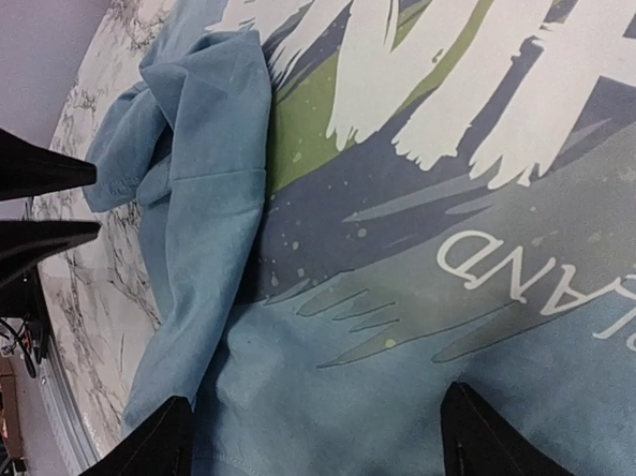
From the viewpoint of this photo, point 58,94 is 45.9 centimetres away.
From the viewpoint of this photo, point 154,121 is 17.0 centimetres away.
From the viewpoint of this photo, point 271,120 is 15.4 centimetres away.
From the viewpoint of this photo, point 183,253 is 14.3 centimetres away.
From the viewpoint of this photo, point 279,352 is 13.0 centimetres away.
From the viewpoint of this photo, point 29,291 is 37.5 centimetres away.
